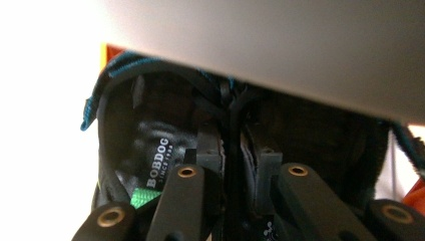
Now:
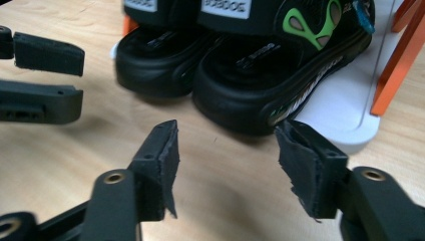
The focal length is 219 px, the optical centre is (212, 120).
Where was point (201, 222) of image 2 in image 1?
out of view
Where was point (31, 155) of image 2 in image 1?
out of view
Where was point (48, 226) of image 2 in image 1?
on the gripper
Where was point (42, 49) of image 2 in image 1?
moved
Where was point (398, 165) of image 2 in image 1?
out of view
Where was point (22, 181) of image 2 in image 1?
out of view
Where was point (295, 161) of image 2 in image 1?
on the gripper
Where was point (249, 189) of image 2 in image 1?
out of view
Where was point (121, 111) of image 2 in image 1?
out of view
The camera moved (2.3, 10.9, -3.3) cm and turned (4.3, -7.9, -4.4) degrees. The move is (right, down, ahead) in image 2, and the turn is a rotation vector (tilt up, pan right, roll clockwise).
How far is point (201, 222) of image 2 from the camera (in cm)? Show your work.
Same point in image 1: out of view, so can't triangulate
Estimated depth ≈ 12.6 cm
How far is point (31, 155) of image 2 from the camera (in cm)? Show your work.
Same point in image 1: out of view, so can't triangulate
Estimated depth ≈ 16.7 cm
